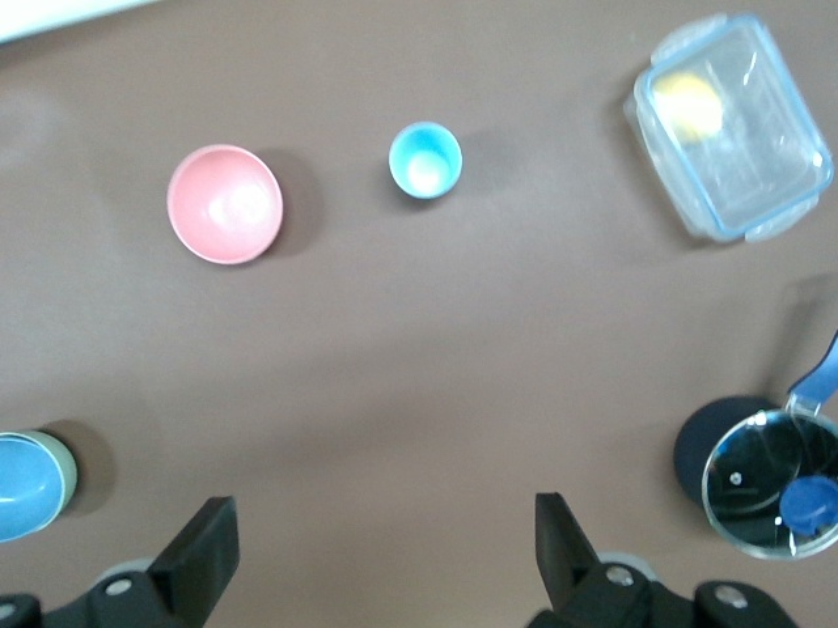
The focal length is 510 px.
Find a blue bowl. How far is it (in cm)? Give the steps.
Pixel: (426, 156)
Edge pixels: (425, 122), (425, 198)
Size in pixels = 198 - 122 = 76 px
Physical size ≈ 8.4 cm
Distance from the camera = focal length * physical size / size in pixels = 510 * 8.4 / 76 = 56.4 cm
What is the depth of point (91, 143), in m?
0.636
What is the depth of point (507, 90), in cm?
60.3
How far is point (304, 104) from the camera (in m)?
0.617
